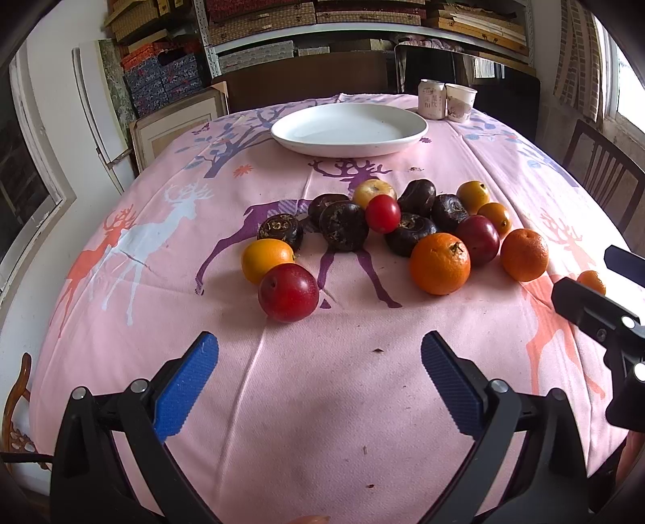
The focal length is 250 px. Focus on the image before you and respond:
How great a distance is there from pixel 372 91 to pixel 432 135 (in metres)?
0.922

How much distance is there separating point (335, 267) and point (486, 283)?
0.127 meters

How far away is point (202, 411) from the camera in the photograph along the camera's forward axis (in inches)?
5.03

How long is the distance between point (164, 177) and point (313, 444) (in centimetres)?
46.5

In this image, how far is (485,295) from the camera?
0.160 meters

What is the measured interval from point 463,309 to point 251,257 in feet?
0.521

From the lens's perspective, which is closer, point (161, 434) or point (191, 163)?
point (161, 434)

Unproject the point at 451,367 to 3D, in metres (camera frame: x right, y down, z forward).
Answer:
(0.050, 0.039, 0.079)

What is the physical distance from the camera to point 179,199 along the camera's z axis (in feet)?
1.024

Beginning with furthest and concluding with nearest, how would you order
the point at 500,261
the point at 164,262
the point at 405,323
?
1. the point at 164,262
2. the point at 500,261
3. the point at 405,323

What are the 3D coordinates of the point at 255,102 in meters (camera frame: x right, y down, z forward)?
(-0.330, -0.842, 1.055)

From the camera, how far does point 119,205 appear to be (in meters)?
0.330

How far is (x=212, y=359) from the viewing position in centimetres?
10.5

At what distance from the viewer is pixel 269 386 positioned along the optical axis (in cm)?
13.9

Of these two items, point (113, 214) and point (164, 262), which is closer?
point (164, 262)

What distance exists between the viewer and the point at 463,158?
1.013 ft

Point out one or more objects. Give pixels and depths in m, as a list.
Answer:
- pink deer-print tablecloth (323, 403): 0.129 m

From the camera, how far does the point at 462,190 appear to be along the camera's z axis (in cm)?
21.5
